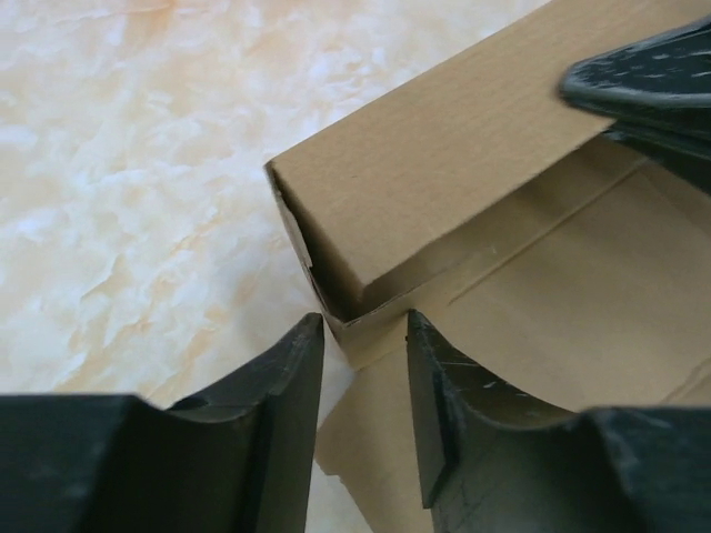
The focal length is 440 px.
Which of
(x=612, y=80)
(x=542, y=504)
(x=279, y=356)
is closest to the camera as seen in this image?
(x=542, y=504)

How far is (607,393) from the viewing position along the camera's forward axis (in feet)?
0.631

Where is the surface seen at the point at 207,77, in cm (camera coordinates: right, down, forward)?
(-9.0, -11.1, 25.1)

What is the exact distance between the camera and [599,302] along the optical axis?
0.677 feet

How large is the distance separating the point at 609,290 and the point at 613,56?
0.117 m

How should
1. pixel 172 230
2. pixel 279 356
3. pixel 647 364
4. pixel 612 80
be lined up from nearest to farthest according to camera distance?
pixel 279 356
pixel 612 80
pixel 647 364
pixel 172 230

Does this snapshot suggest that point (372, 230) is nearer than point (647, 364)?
Yes

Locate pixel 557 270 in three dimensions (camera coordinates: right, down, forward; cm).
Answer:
(9.6, 0.2, 21.2)

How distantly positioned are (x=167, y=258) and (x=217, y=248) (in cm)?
2.5

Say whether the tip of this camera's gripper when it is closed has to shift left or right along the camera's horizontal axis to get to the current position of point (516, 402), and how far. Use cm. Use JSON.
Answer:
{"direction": "right", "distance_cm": 2.5}

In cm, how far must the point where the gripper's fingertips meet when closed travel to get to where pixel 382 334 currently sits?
1.8

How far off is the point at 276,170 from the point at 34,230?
0.173m

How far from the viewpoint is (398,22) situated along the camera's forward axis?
264mm

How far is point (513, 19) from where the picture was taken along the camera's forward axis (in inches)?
10.42

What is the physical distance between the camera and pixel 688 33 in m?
0.129

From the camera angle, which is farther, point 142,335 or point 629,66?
point 142,335

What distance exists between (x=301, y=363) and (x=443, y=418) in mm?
37

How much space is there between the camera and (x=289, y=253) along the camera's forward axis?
8.49 inches

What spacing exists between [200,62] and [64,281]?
145 mm

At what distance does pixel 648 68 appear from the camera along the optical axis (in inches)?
4.94

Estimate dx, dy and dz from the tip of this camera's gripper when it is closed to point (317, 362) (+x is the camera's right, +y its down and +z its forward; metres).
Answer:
(-0.014, 0.010, -0.018)

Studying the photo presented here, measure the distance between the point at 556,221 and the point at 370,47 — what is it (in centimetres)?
14.8

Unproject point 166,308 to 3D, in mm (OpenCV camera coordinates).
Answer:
(-94, 20, 207)

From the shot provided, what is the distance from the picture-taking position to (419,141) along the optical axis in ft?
0.418

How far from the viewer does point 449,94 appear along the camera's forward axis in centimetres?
13.4

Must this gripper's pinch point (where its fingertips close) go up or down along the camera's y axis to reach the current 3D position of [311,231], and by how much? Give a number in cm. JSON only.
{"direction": "up", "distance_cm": 2.9}

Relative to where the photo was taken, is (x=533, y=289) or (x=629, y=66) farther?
(x=533, y=289)
